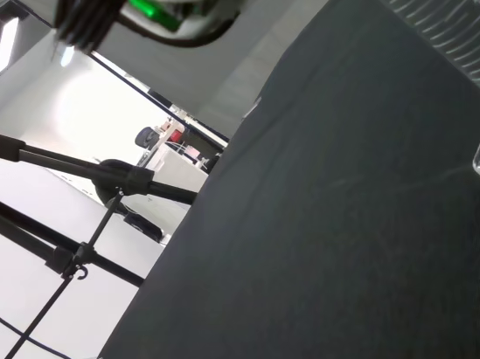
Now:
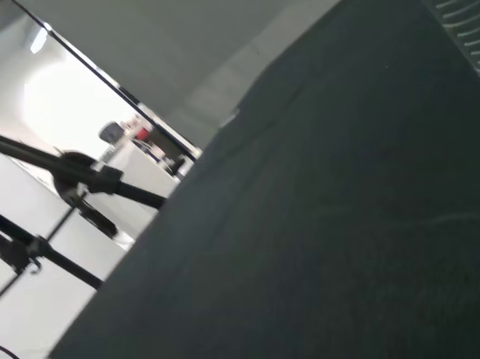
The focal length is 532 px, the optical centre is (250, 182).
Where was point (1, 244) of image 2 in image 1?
[46, 252]
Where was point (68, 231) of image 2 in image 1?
[114, 236]
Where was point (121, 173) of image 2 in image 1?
[153, 172]
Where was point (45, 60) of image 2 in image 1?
[76, 72]
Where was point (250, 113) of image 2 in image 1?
[272, 100]
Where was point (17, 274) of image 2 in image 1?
[66, 281]
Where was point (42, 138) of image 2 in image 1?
[80, 149]
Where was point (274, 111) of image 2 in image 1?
[294, 94]
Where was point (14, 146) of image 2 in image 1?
[48, 157]
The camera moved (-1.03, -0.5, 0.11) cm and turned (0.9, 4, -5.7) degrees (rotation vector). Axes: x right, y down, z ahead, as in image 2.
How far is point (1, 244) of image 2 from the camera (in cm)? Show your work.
In image 1: (46, 252)
Lens distortion: small
Corrected for the turn = (46, 252) rotated by (-0.9, -4, 5.7) degrees = (-5, 240)
Disparity in x = -5 − 1 = -6 px, too small to triangulate
Depth ≈ 76.7 cm
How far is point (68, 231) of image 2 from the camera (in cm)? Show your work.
In image 1: (114, 236)
Lens distortion: small
Corrected for the turn = (114, 236) rotated by (-0.9, -4, 5.7) degrees = (68, 230)
Disparity in y = 230 − 231 = -1 px, too small to triangulate
Depth ≈ 269.8 cm
